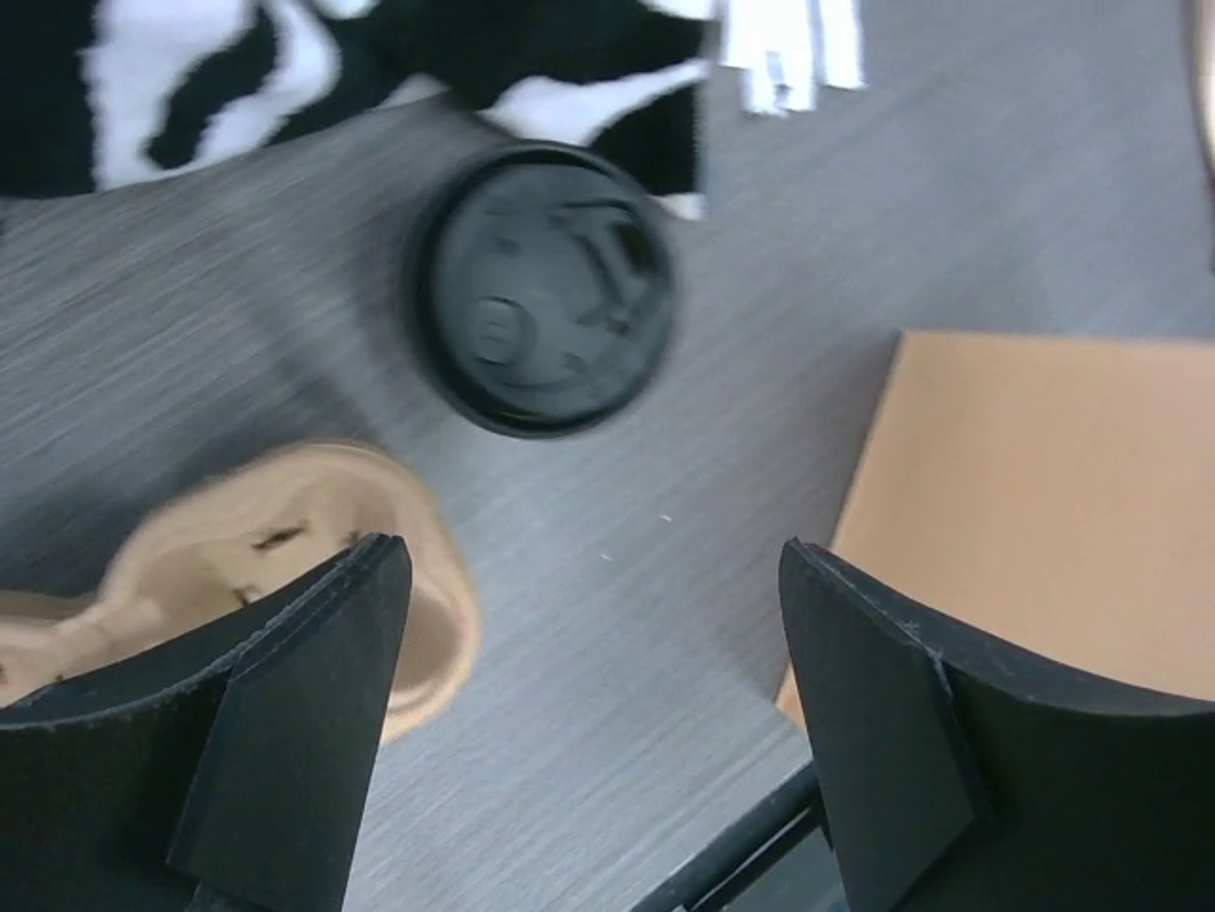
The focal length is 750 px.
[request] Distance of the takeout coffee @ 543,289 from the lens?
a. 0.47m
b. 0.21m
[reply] b. 0.21m
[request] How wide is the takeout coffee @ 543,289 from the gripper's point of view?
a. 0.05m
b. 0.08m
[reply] b. 0.08m
